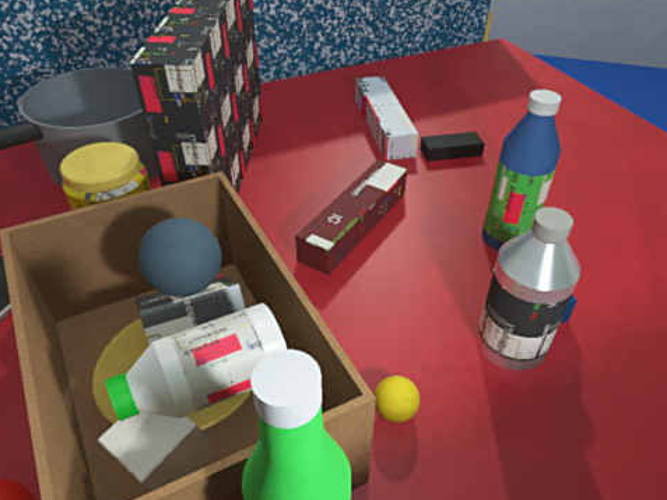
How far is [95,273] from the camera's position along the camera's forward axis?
0.554 metres

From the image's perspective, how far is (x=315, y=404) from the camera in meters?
0.238

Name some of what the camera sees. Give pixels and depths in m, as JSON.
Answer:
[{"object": "box", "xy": [350, 217], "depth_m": 0.635}, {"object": "bottle", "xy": [523, 171], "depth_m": 0.576}]

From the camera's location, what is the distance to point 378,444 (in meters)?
0.462

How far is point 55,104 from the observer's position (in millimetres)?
788

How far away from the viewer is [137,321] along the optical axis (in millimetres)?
536

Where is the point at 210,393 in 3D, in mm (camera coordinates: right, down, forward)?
(-83, 97, 374)

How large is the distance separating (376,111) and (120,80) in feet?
1.198

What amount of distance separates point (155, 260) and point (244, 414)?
15.5 cm

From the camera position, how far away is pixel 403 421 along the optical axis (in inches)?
18.24

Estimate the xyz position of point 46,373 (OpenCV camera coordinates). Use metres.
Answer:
(-0.217, 0.094, 0.425)

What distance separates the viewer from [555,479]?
1.433 feet

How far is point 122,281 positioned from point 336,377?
0.282 m

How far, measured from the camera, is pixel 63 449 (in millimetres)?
383

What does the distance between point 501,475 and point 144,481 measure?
0.903 feet
